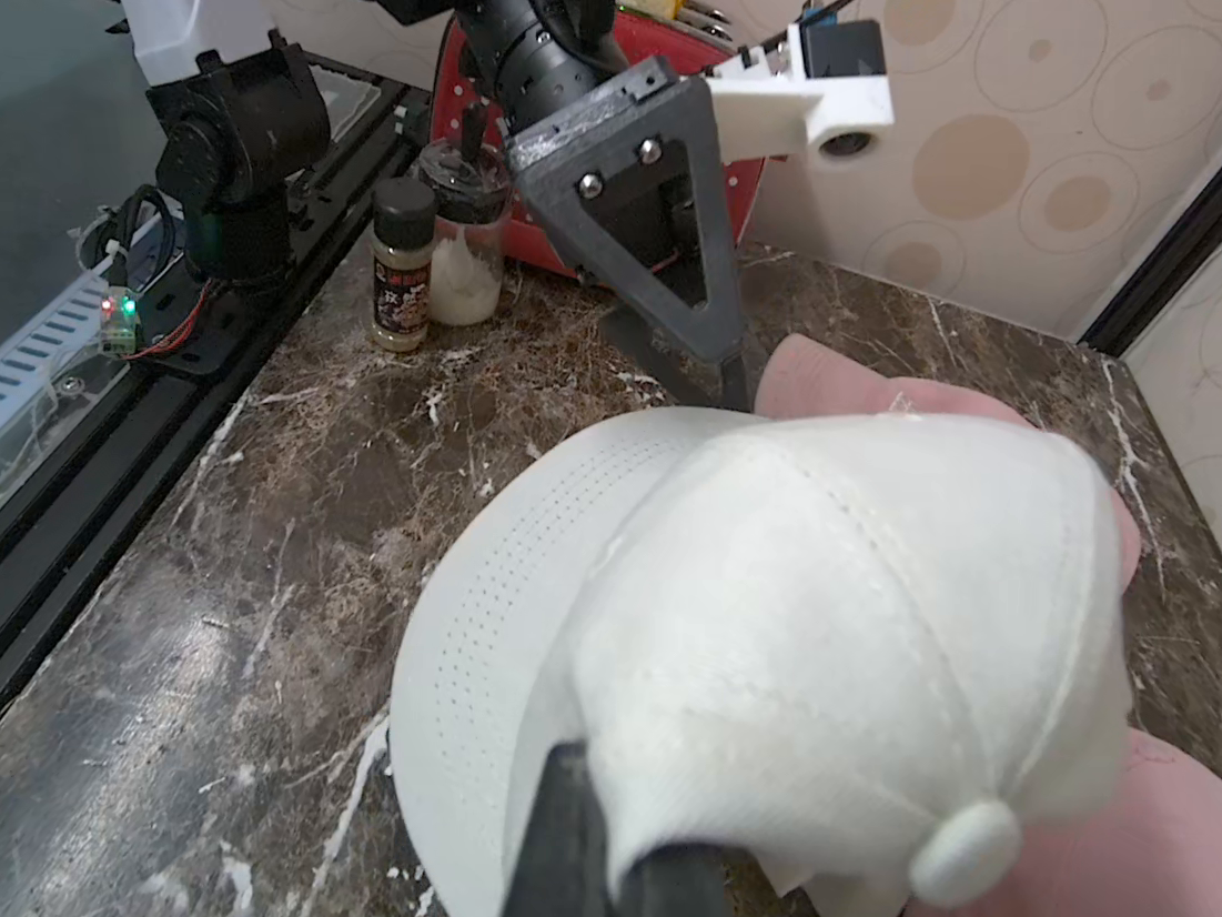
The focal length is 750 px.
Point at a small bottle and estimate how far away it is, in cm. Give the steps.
Location: (406, 207)
Edge pixels: (403, 352), (404, 177)
Span in the image = √((404 - 403)² + (352 - 177)²) = 175 px
Actual span ≈ 11.2 cm
Distance from the camera = focal length · actual span / span in the image = 750 · 11.2 / 175 = 48.0 cm
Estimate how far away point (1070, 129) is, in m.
0.69
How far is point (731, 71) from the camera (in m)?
0.29
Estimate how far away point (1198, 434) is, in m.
0.67
